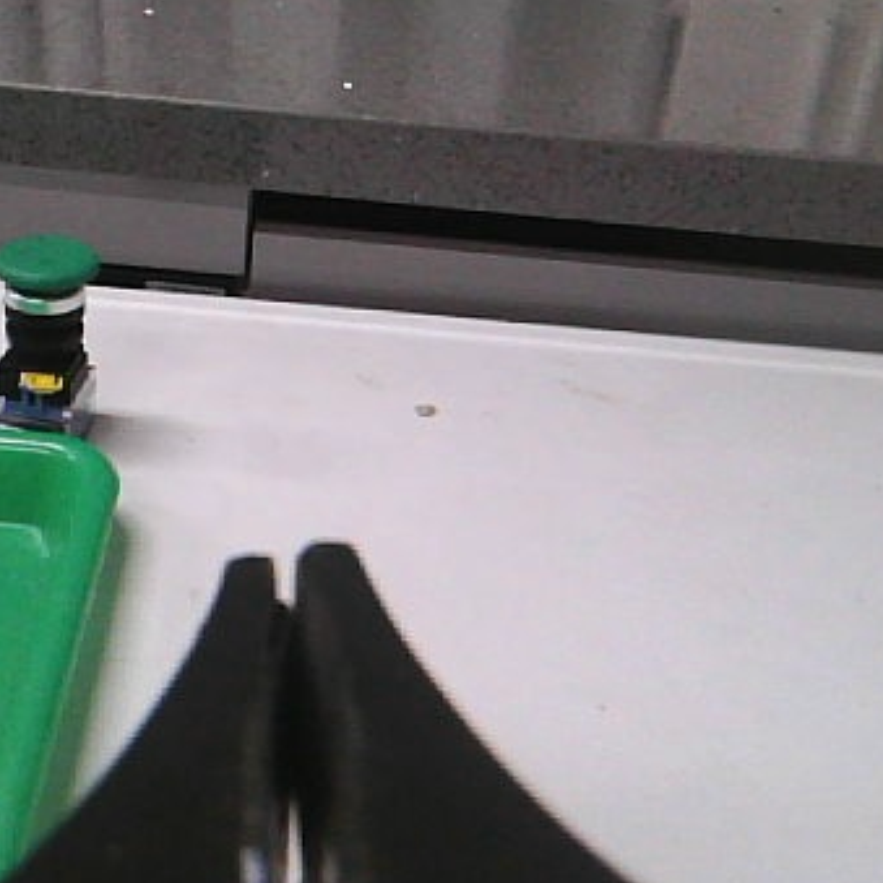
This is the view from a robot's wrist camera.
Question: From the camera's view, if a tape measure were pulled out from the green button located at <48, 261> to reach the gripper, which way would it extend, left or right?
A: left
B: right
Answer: B

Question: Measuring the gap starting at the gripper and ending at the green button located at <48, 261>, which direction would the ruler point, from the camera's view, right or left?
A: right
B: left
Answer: B

